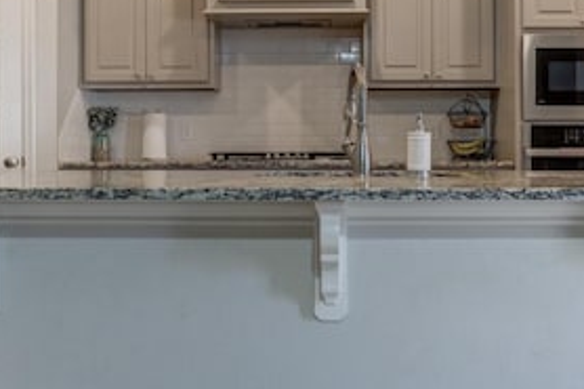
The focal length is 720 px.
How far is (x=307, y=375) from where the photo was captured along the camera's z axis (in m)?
2.04

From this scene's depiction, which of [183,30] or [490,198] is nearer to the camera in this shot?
[490,198]

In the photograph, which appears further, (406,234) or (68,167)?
(68,167)

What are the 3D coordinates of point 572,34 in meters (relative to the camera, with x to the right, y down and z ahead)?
(1.58, -0.90, 3.90)

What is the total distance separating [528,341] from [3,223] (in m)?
1.49

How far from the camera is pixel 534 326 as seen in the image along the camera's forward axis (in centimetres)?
199

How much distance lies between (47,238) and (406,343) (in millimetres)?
1037

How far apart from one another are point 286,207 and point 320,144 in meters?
2.69

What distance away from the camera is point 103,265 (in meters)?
2.04

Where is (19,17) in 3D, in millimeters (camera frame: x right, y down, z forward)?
(-1445, -949, 3866)

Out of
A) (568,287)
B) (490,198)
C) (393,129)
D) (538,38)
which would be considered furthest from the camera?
(393,129)

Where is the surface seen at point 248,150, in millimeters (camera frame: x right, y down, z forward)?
(-269, -292, 4635)

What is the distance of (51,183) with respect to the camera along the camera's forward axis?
187cm

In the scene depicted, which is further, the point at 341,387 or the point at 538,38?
the point at 538,38

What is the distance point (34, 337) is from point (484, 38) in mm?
3137

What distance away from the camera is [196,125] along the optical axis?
463 cm

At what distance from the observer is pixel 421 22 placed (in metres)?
4.21

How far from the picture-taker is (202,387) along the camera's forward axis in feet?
6.74

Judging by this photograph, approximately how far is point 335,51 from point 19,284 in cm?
292

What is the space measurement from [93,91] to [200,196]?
316 centimetres

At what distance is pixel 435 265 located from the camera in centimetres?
198

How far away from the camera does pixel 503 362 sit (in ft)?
6.58

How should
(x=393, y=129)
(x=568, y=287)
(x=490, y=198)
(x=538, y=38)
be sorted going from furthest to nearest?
1. (x=393, y=129)
2. (x=538, y=38)
3. (x=568, y=287)
4. (x=490, y=198)
